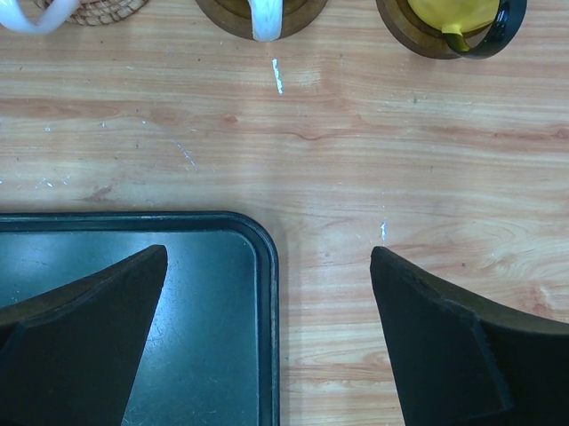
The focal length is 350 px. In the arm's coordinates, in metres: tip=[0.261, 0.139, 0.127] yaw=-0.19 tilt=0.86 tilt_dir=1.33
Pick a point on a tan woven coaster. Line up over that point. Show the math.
Tan woven coaster: at (92, 13)
Where the gripper would land: (264, 237)
Offset right in the image ≈ -0.123 m
Offset up in the image ≈ 0.158 m
Image right, in the arm's axes = (cos(yaw), sin(yaw)) = (cos(-0.19), sin(-0.19)) = (0.982, -0.189)
Image up, in the arm's axes = (-sin(yaw), cos(yaw)) = (0.189, 0.982)
Move = offset right × image right + offset up × image up = -0.123 × (0.982, -0.189) + 0.158 × (0.189, 0.982) = (-0.091, 0.178) m
Target = tip + move = (0.261, 0.139) + (-0.091, 0.178) = (0.170, 0.317) m
Distance to move = √((-0.091)² + 0.178²) = 0.200 m
Lined up before the move (within 0.02 m)? 0.200 ≥ 0.02, so no
